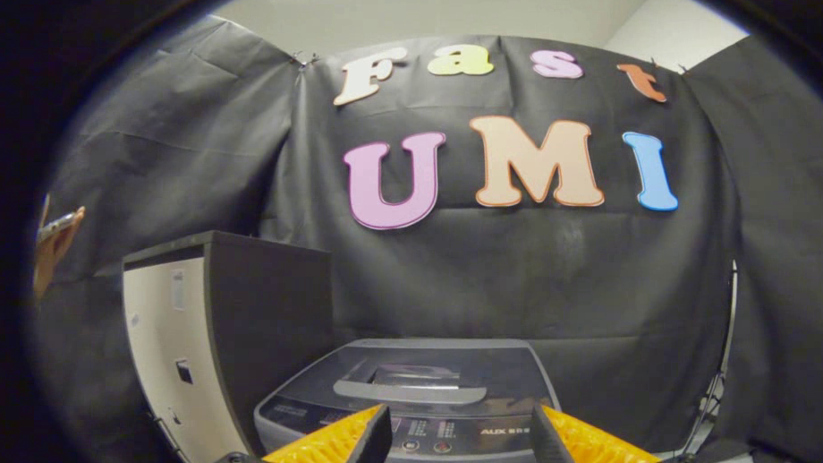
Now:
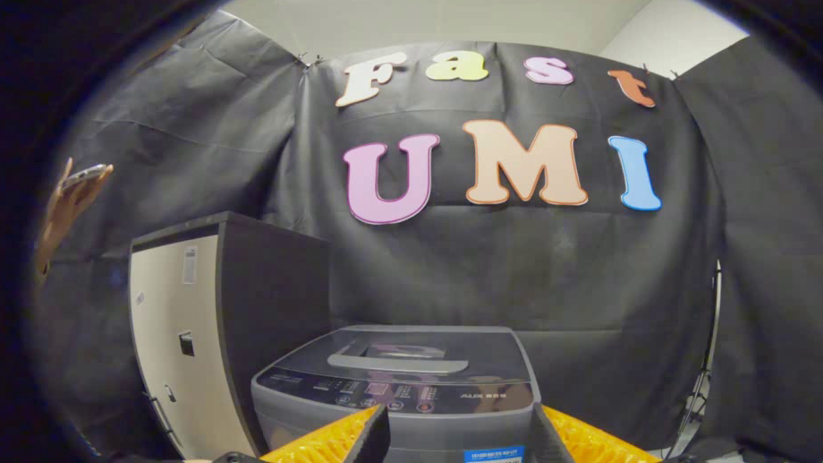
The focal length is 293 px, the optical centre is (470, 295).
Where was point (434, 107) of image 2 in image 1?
[438, 103]
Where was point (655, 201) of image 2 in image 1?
[672, 201]
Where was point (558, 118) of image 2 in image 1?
[570, 114]
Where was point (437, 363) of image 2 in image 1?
[451, 391]
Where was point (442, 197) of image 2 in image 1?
[450, 199]
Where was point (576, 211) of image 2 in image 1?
[592, 212]
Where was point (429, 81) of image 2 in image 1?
[432, 77]
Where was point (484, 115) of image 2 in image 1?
[492, 112]
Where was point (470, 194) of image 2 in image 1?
[481, 196]
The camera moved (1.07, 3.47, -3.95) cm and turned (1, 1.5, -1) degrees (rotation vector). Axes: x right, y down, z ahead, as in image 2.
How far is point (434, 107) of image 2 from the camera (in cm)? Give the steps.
Same point in image 1: (438, 103)
Lens distortion: too large to triangulate
Estimated depth ≈ 71.2 cm
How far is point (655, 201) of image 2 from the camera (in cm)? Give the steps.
Same point in image 1: (672, 201)
Lens distortion: too large to triangulate
Estimated depth ≈ 71.9 cm
